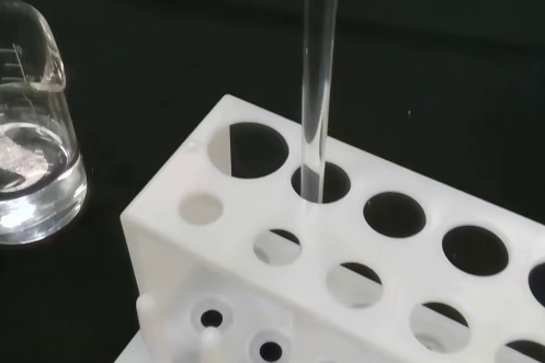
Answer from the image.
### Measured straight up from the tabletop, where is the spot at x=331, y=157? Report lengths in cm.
9 cm

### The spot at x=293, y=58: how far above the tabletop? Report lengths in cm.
0 cm

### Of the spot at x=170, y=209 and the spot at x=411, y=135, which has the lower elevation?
the spot at x=411, y=135

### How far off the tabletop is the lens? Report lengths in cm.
27 cm

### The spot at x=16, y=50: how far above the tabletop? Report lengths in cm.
7 cm

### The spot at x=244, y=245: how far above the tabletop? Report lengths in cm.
9 cm

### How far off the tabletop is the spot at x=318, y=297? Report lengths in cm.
9 cm

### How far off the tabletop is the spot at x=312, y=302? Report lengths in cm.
9 cm

